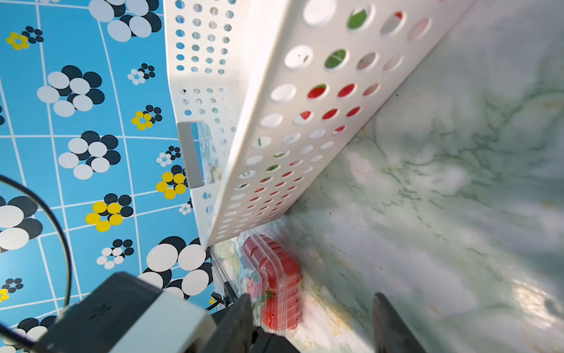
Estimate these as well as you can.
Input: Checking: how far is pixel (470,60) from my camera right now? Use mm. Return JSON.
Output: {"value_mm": 89}
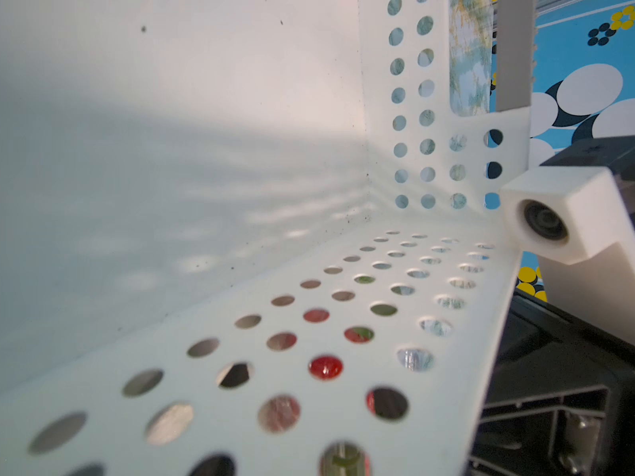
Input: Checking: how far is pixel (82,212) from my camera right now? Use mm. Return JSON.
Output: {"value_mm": 66}
